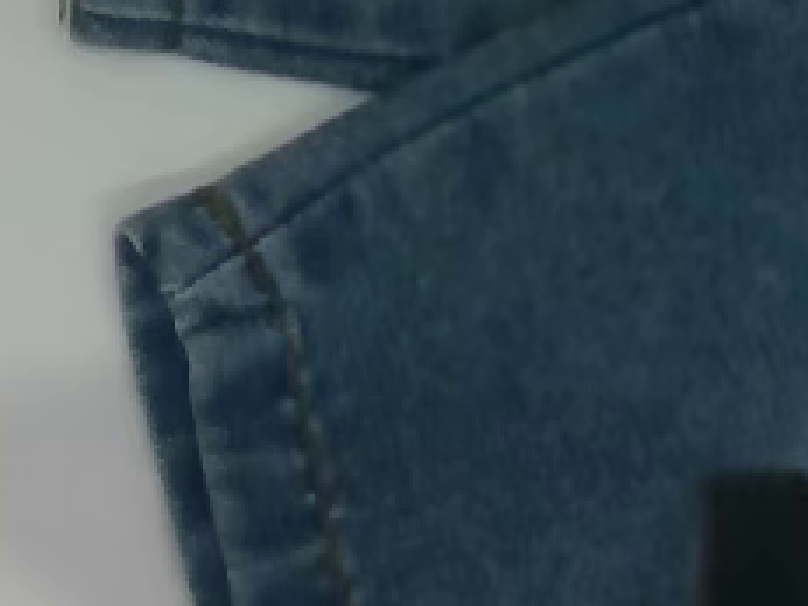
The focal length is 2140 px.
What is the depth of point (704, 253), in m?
0.29
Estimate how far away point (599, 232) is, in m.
0.29
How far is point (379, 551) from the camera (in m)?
0.28
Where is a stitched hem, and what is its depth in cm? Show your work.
Position in the image: (218, 348)
Endpoints: (195, 602), (348, 566)
Span in pixels = √((348 − 195)² + (602 − 566)²) = 157 px
Physical span ≈ 2.0 cm
Depth = focal length × physical span ÷ span in pixels = 2140 × 2.0 ÷ 157 = 27.3 cm
